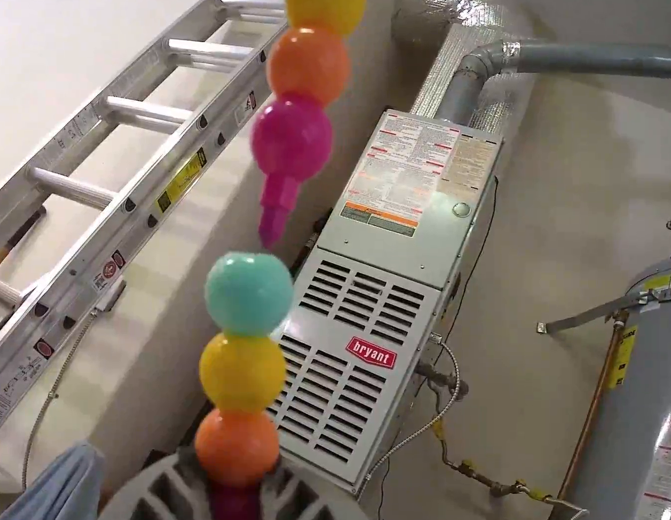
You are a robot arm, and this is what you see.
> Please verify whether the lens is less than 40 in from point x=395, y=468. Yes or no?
no
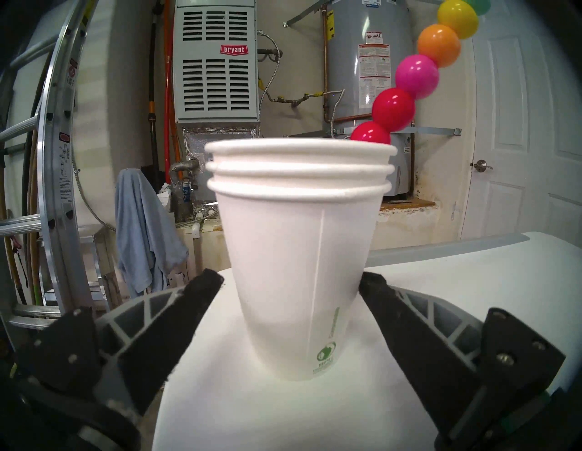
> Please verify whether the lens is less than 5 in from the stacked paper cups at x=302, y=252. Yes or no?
yes
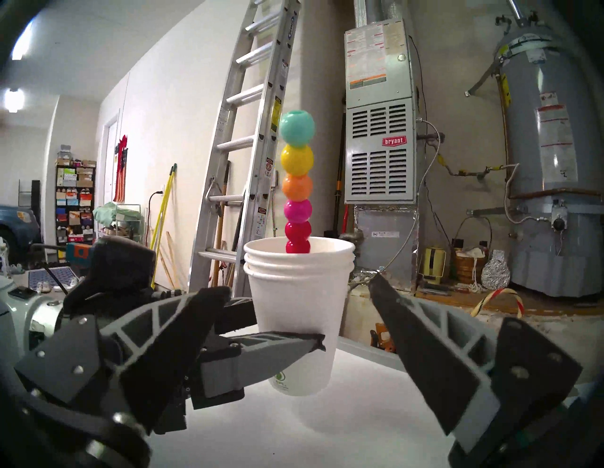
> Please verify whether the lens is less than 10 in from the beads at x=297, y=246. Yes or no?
yes
